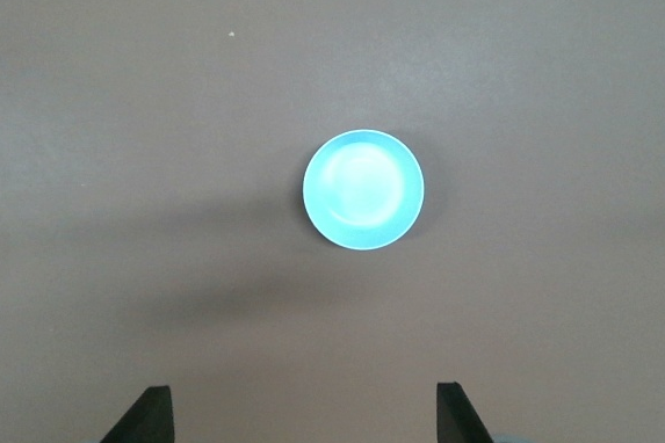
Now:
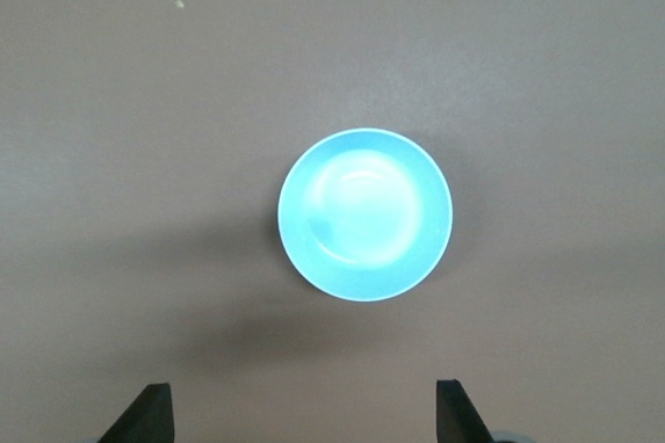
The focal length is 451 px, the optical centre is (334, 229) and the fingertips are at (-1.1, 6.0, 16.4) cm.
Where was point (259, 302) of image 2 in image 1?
[285, 252]
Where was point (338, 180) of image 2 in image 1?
[344, 164]
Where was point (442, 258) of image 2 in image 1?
[415, 221]
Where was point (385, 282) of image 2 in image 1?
[376, 237]
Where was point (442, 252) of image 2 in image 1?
[416, 217]
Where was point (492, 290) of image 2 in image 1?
[453, 247]
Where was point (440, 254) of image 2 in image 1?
[414, 219]
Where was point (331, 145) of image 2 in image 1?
[340, 140]
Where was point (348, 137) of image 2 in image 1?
[352, 135]
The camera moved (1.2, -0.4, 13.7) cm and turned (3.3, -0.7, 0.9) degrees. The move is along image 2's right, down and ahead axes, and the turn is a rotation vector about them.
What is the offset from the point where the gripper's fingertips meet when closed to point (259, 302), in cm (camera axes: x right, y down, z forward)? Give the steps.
Same point in image 1: (285, 252)
Lens distortion: small
With the camera's turn undone = (285, 252) rotated by (-3.3, 0.7, -0.9) degrees = (291, 279)
Parallax in x = 291 - 259 = 32 px
Pixels from centre = 291 - 334 = -43 px
Depth = (focal length * move right - pixels from centre * move ahead) / parallax = (451 * 1.2 - (-43) * 13.7) / 32 = (541.2 - (-589.1)) / 32 = 1130.3 / 32 = 35.3 cm
Right of the camera = (x - centre x) * depth / focal length = (259 - 334) * 35.3 / 451 = -5.9 cm
Down from the camera = (y - centre y) * depth / focal length = (302 - 229) * 35.3 / 451 = 5.7 cm
Offset = (right, down, depth) - fingertips = (-5.9, 5.7, 35.3) - (-1.1, 6.0, 16.4) = (-4.8, -0.3, 18.9) cm
Between the fingers? no
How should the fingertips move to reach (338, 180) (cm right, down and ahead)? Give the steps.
Same point in image 1: (344, 164)
Lens distortion: small, but the shift is too small to rely on once the turn is undone
Estimated depth ~ 34.3 cm
Right of the camera = (x - centre x) * depth / focal length = (338 - 334) * 34.3 / 451 = 0.3 cm
Down from the camera = (y - centre y) * depth / focal length = (180 - 229) * 34.3 / 451 = -3.7 cm
Offset = (right, down, depth) - fingertips = (0.3, -3.7, 34.3) - (-1.1, 6.0, 16.4) = (1.4, -9.7, 17.9) cm
Between the fingers? no
